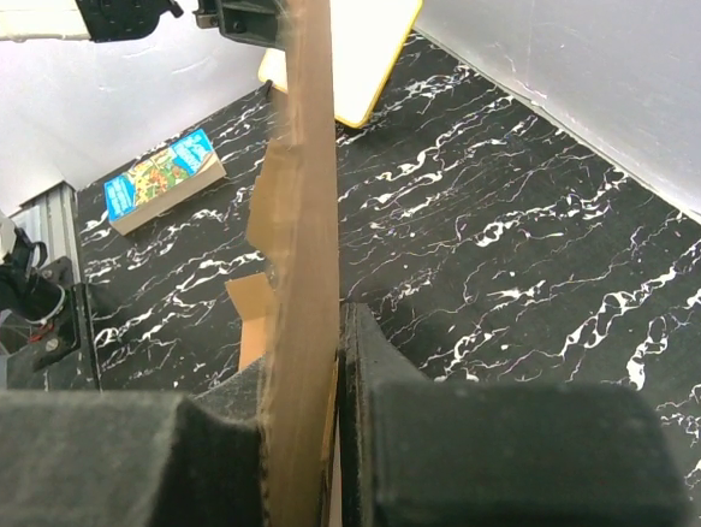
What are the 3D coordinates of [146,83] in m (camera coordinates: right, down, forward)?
(-0.368, -0.324, 0.853)

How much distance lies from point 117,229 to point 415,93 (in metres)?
0.533

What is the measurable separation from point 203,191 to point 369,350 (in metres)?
0.737

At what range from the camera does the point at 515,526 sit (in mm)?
28

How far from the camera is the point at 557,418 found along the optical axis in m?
0.032

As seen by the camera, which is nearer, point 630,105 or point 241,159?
point 630,105

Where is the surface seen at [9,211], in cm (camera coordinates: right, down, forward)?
(-65.2, -10.0, 91.0)

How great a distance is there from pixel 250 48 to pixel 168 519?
0.965 meters

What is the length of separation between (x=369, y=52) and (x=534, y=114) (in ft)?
0.865

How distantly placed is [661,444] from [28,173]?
1060 millimetres

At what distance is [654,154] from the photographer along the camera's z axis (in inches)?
21.24

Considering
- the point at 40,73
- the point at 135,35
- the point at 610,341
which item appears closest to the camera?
the point at 135,35

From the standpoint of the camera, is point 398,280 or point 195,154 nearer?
point 398,280

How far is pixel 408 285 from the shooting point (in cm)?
56.7

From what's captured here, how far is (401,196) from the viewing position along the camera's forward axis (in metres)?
0.649

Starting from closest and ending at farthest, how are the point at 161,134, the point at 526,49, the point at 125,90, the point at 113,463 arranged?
the point at 113,463 < the point at 526,49 < the point at 125,90 < the point at 161,134

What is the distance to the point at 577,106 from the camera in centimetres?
61.8

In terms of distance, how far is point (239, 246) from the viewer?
686 mm

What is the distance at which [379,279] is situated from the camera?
58.3 centimetres

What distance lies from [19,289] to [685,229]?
830 millimetres

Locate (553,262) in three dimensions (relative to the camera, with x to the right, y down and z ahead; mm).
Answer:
(230, -1, 527)

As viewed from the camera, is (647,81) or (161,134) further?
(161,134)

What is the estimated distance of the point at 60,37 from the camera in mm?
417
